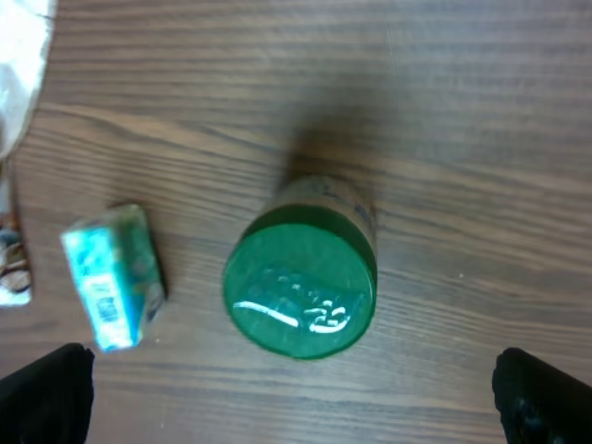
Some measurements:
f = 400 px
Distance, the surface at (89, 98) to the surface at (73, 336)? Measure in centimetres. A rough figure will do. Spell it out.
Answer: eighteen centimetres
Would you say the surface at (374, 302) or the surface at (179, 167) is farther from the camera?
Answer: the surface at (179, 167)
Please estimate how far the surface at (374, 302) lies from the surface at (179, 167). Measure in centimetres. A rough figure will do. Spell it out.
Answer: fifteen centimetres
Which is closer to where the photo was taken from, the surface at (89, 98) or the surface at (290, 389)?
Answer: the surface at (89, 98)
depth of the surface at (73, 336)
Measure in centimetres. A rough figure will do. Spell it out.
Answer: thirty-one centimetres
